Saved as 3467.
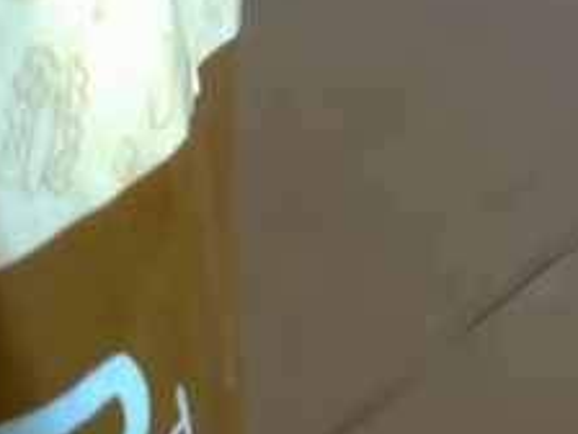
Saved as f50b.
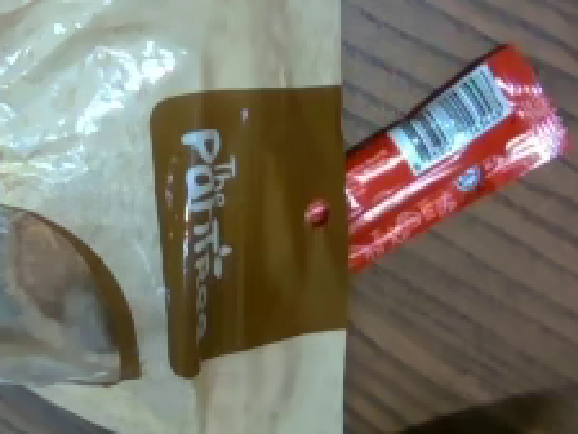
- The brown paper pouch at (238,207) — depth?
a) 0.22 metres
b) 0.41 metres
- a
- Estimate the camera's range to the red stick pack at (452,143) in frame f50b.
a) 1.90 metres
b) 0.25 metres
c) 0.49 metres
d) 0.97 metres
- b
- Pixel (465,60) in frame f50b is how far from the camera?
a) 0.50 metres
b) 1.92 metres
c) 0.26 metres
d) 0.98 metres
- c
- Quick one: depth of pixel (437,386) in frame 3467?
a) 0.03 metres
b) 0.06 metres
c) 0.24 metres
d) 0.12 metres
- c
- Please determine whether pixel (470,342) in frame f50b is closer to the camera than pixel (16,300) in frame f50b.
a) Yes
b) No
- b
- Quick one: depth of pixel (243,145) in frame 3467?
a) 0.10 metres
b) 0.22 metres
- b
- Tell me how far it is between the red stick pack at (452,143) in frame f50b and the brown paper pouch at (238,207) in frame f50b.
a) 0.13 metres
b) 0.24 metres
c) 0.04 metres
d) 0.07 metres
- d
